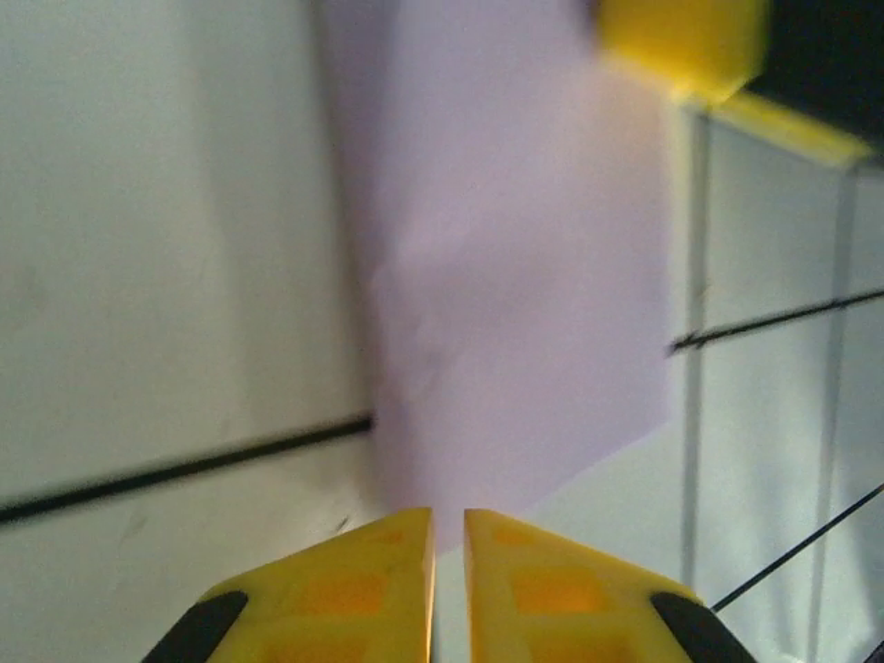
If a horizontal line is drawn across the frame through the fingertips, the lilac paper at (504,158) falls above it.
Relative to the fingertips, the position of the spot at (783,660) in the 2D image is lower.
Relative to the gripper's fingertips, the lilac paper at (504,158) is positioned 1.2cm right, 5.4cm up and 5.5cm forward.
